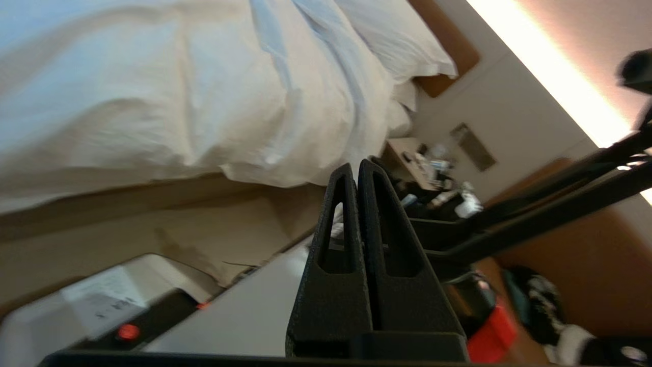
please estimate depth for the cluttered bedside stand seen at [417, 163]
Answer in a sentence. From where the picture was taken, the cluttered bedside stand seen at [417, 163] is about 133.5 centimetres away.
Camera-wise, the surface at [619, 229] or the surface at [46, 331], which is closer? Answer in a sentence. Out of the surface at [619, 229] and the surface at [46, 331], closest to the camera is the surface at [46, 331].
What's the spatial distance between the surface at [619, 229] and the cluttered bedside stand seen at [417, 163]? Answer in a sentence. The direct distance between the surface at [619, 229] and the cluttered bedside stand seen at [417, 163] works out to 72.9 centimetres.
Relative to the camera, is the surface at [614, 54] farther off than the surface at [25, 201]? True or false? True
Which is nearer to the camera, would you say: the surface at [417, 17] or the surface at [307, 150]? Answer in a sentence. When the surface at [417, 17] and the surface at [307, 150] are compared by distance to the camera, the closer is the surface at [307, 150].
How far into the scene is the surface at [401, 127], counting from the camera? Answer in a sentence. From the viewpoint of this photo, the surface at [401, 127] is 138.0 centimetres away.
